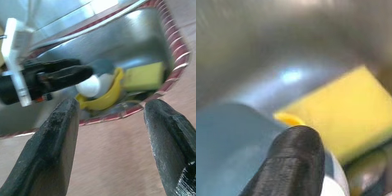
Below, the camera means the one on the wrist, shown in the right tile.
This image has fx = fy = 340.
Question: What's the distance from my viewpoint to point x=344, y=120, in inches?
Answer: Around 10.6 inches.

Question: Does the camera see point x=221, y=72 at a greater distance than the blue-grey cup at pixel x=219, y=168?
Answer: Yes.

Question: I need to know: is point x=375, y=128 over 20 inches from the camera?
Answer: No.

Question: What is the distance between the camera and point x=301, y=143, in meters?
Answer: Around 0.086 meters.

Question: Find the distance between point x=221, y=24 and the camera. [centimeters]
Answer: Maybe 27.3 centimeters.

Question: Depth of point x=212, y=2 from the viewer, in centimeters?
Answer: 26.1 centimeters, roughly.

